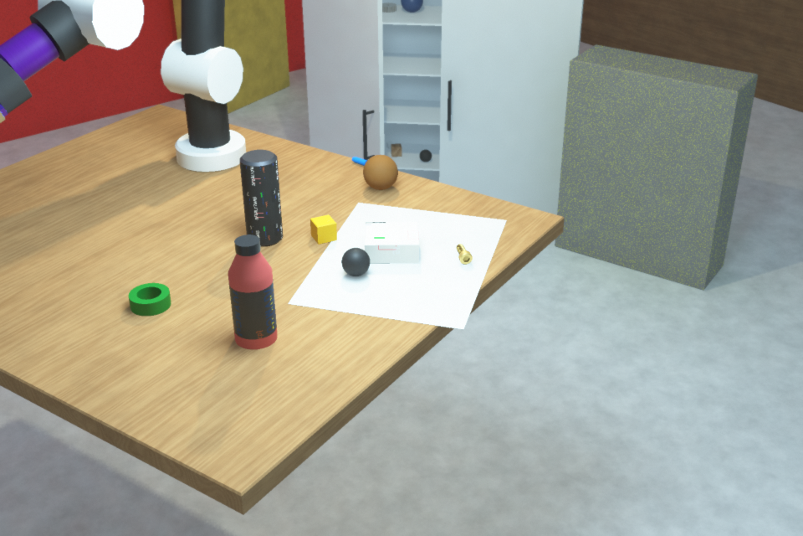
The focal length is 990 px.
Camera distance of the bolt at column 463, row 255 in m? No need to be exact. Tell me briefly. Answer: I'd say 1.4 m.
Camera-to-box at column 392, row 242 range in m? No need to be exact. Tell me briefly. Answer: Looks like 1.4 m.
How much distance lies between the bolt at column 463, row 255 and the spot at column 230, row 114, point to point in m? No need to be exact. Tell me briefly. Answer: roughly 2.7 m
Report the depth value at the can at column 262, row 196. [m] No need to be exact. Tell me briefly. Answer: Somewhere near 1.4 m.
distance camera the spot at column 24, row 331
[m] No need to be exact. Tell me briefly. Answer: That's 1.3 m.
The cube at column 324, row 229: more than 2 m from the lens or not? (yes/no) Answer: no
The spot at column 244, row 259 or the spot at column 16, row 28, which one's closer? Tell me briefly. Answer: The spot at column 244, row 259 is nearer the lens.
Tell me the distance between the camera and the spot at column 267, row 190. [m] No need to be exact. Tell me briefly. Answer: 1.4 m.
